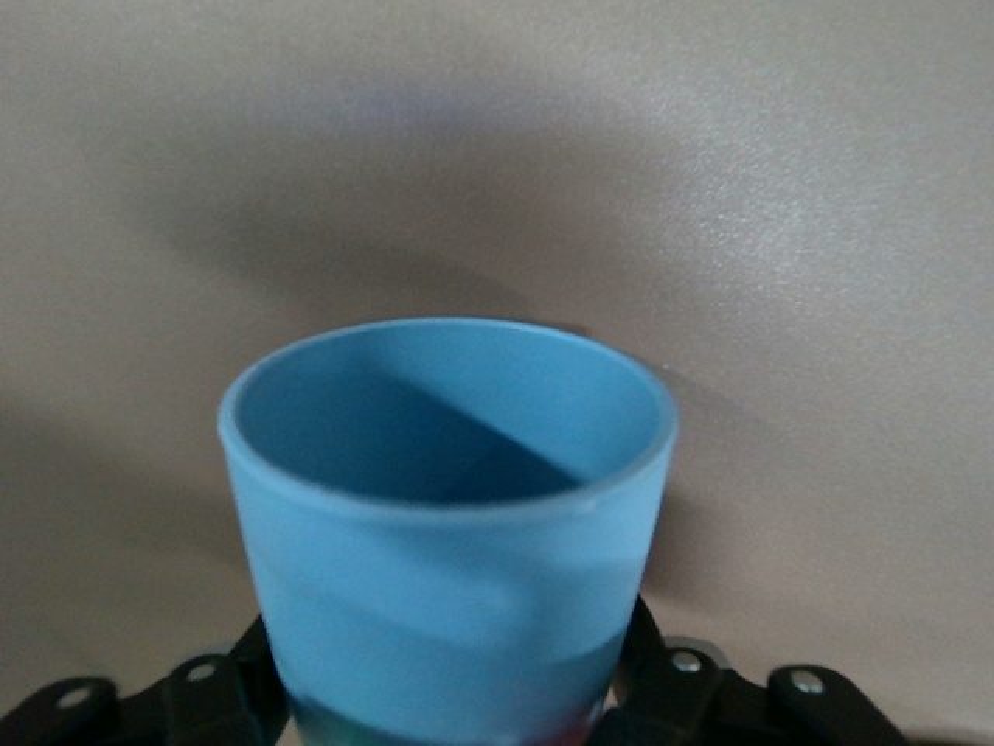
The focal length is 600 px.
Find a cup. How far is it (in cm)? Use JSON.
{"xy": [452, 515], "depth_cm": 7.7}
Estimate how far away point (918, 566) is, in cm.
13.8
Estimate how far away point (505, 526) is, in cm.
7.8
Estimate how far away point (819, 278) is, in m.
0.121
